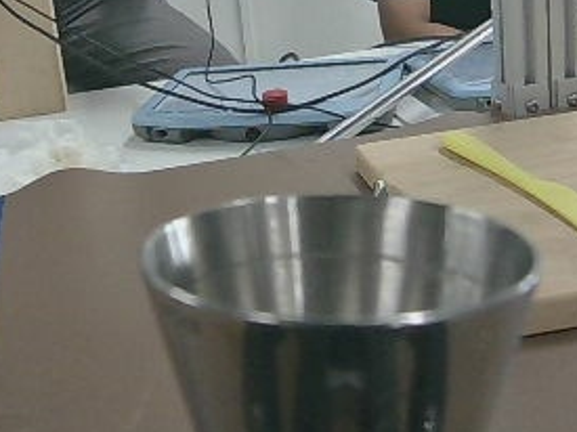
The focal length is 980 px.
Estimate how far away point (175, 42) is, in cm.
152.2
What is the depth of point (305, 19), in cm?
269.4
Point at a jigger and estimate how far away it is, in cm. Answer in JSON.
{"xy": [340, 330], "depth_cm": 13.0}
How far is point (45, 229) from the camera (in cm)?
60.5
